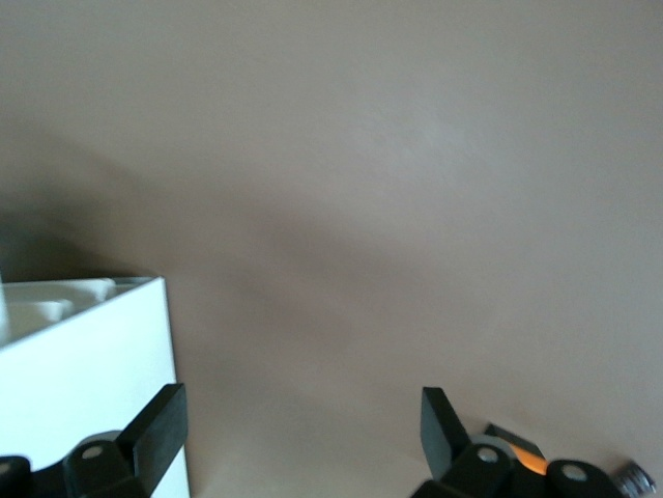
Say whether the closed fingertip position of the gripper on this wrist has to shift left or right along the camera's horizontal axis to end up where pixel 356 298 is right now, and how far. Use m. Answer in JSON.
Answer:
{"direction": "right", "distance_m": 0.039}

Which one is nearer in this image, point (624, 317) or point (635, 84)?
point (635, 84)

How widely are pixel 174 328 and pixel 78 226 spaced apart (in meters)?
0.177

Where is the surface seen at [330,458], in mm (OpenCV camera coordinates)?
(-4, 282, 542)

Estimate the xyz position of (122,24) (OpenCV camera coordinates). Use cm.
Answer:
(-24.1, -25.8, 45.3)

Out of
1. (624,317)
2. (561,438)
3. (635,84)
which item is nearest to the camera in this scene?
(635,84)

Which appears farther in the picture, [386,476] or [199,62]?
[386,476]

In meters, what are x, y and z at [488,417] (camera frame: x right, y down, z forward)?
(0.198, 0.214, 0.510)

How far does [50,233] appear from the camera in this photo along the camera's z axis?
51.1cm

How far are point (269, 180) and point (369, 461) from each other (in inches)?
15.46

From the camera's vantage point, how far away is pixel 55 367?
0.324 m

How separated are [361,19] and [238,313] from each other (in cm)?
37.3

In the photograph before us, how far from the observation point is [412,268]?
481 mm

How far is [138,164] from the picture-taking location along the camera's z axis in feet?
1.588

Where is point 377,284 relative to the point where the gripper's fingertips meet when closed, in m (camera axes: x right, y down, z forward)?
(0.064, -0.018, 0.325)

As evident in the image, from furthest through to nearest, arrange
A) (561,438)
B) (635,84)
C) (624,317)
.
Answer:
(561,438) > (624,317) > (635,84)

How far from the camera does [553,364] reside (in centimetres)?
49.0

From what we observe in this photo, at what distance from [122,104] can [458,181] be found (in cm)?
40.3

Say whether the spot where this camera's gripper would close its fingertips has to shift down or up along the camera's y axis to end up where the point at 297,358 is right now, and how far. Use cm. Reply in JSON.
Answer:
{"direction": "down", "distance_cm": 7.9}

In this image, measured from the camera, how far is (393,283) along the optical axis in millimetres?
487

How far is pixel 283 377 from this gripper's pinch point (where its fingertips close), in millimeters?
379

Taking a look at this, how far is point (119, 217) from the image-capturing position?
1.638 feet

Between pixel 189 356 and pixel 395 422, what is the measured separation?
0.937 feet

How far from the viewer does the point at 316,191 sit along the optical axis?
0.472 metres

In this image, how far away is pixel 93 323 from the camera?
1.213 ft

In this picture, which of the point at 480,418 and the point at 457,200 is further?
the point at 480,418

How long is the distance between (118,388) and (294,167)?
0.994 feet
